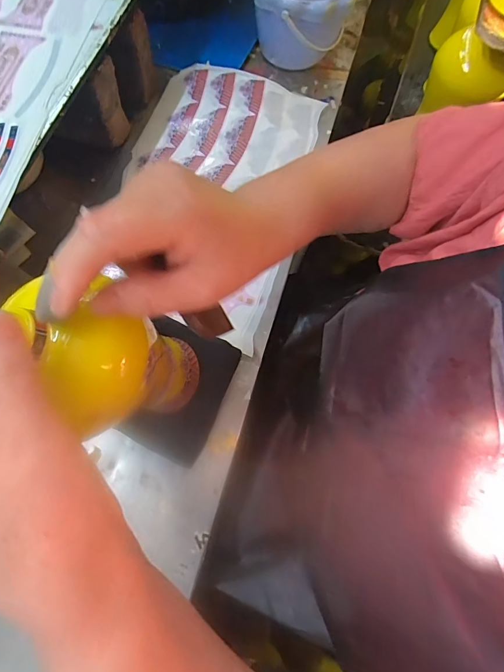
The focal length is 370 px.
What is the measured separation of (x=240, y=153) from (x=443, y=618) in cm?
49.2

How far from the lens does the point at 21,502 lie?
0.133m

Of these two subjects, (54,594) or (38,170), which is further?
(38,170)

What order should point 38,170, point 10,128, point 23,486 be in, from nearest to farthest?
point 23,486, point 10,128, point 38,170

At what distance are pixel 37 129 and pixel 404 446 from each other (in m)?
0.413

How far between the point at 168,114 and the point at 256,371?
0.386 m

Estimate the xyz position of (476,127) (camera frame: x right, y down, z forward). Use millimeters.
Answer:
(152, -145, 249)

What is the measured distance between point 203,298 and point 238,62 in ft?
1.758

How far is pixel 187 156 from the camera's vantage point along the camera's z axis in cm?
47.3

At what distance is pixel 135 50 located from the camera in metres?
0.398

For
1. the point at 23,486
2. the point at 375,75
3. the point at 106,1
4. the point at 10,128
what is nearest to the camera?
the point at 23,486

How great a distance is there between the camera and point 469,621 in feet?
0.647

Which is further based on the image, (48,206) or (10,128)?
(48,206)

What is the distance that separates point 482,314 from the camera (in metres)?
0.207

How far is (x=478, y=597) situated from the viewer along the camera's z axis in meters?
0.192

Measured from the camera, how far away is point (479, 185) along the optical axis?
9.55 inches

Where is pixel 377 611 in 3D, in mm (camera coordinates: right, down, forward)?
(70, 154, 244)

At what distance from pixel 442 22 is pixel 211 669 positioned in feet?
2.917

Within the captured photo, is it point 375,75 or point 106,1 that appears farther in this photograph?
point 375,75

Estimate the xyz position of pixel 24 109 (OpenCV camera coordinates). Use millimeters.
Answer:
(-235, -234, 325)

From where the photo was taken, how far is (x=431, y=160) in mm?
278

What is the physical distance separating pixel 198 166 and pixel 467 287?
39.5cm

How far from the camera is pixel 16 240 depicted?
16.40 inches
